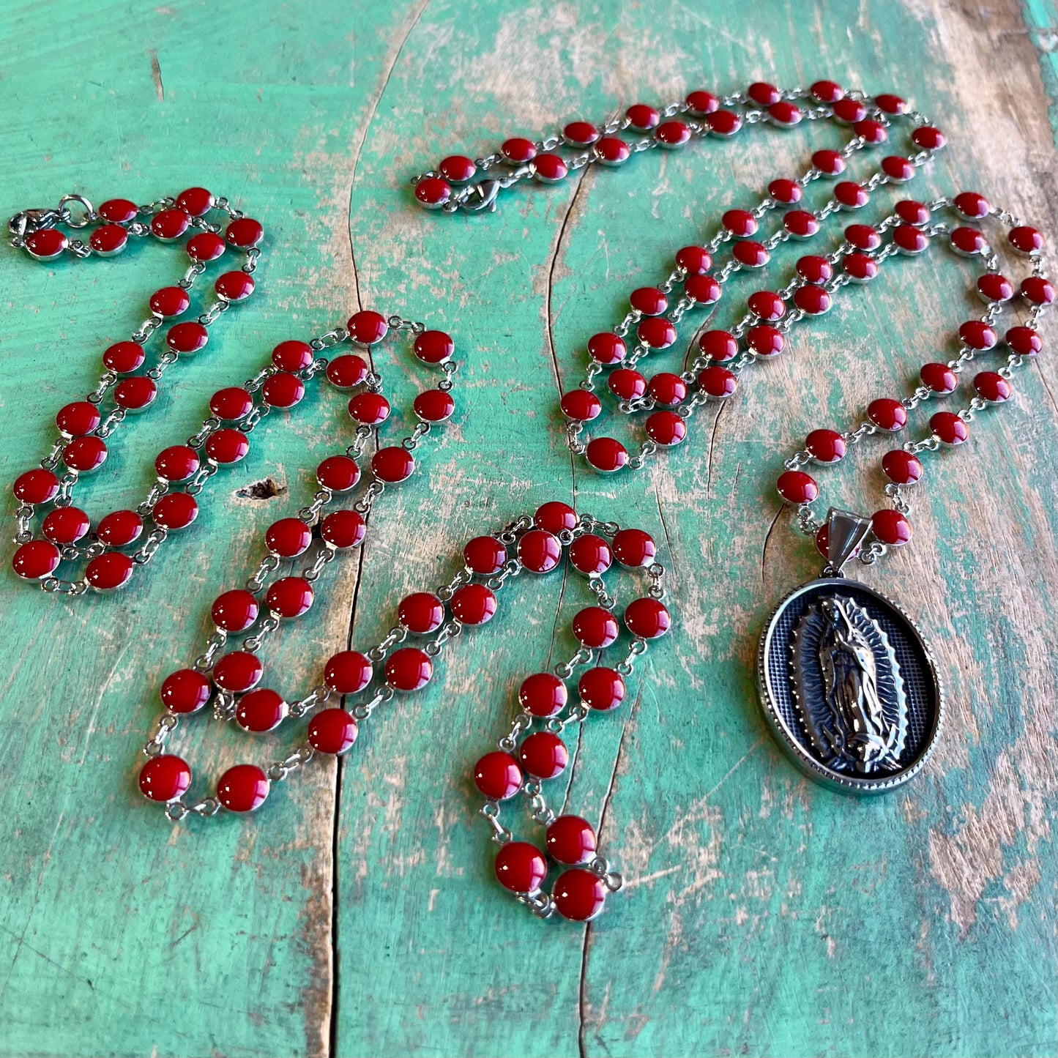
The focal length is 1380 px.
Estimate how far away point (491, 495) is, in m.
0.22
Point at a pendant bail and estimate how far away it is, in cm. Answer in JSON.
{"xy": [843, 537], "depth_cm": 21.5}
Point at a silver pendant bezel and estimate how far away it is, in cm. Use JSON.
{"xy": [794, 739], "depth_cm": 19.9}
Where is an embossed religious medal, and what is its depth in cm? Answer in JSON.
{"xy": [848, 677], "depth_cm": 20.2}
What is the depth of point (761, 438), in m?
0.23
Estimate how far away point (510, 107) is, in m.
0.26
